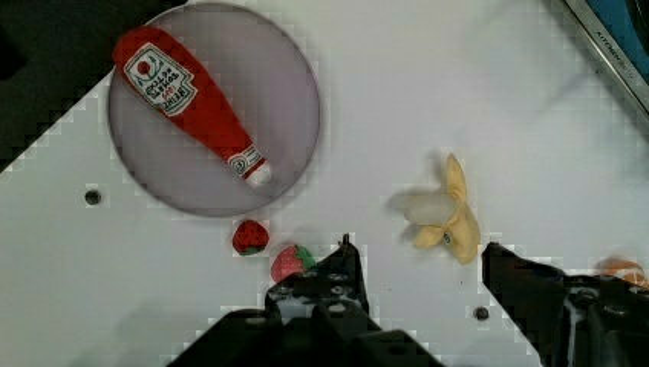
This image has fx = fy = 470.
- the surface at (161, 176) distance from viewpoint: 57cm
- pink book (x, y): no pink book visible
- the surface at (437, 75) camera range: 59cm
